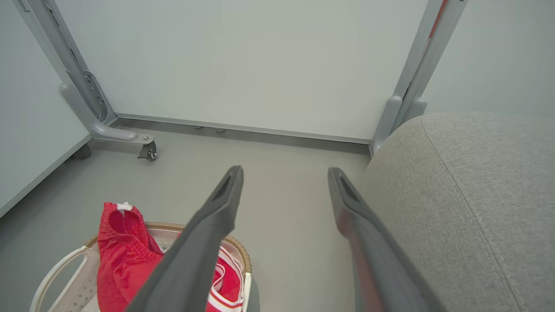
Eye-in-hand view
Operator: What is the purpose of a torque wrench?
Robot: A torque wrench is used to tighten a fastener to a specified torque.
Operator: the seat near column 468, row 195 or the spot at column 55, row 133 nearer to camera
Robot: The seat near column 468, row 195.
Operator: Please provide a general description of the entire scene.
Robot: The view looks down past two dark gripper fingers towards a plain grey floor. A basket holding red and white fabric sits at the lower left, and a light grey upholstered piece of furniture occupies the right side. White panels in grey metal frames stand across the background.
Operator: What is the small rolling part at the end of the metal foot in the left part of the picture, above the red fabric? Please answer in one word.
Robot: Caster
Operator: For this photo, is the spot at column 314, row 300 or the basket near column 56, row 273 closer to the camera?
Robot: The basket near column 56, row 273.
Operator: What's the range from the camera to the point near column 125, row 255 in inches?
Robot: 13.8 in.
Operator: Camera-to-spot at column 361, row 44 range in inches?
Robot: 20.3 in.
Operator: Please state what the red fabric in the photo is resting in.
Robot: The red fabric is resting in a basket.
